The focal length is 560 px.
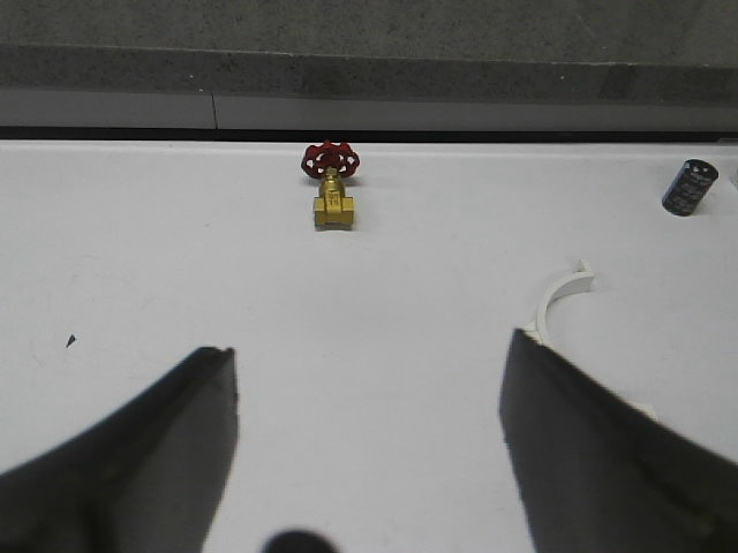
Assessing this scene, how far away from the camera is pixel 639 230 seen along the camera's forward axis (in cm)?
51.1

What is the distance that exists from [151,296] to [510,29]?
0.402 m

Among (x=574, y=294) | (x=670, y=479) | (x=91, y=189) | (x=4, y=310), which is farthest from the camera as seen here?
(x=91, y=189)

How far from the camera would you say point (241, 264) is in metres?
0.452

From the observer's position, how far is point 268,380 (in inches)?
15.08

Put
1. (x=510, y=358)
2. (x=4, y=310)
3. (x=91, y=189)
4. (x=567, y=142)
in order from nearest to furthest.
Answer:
(x=510, y=358)
(x=4, y=310)
(x=91, y=189)
(x=567, y=142)

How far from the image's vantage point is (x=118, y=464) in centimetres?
7.3

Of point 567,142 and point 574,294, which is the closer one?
point 574,294

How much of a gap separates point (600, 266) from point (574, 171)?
12.7cm

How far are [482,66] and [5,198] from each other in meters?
0.429

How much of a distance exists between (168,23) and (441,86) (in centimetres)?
25.0

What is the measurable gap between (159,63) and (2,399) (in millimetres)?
291

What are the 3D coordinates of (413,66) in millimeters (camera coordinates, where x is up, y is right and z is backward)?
(167, 39, -512)

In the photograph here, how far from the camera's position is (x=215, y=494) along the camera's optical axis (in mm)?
101

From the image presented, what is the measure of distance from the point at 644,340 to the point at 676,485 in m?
0.402

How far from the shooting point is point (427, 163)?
0.560 m

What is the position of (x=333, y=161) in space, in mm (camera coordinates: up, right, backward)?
(79, -32, -503)

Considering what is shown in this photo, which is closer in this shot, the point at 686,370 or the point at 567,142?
the point at 686,370

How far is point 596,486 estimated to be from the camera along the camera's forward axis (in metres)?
0.081

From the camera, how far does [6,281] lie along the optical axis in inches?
16.64

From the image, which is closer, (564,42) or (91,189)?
(91,189)

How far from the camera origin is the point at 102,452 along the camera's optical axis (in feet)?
0.246

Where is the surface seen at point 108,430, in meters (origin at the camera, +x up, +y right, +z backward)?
(-0.025, -0.037, -0.080)
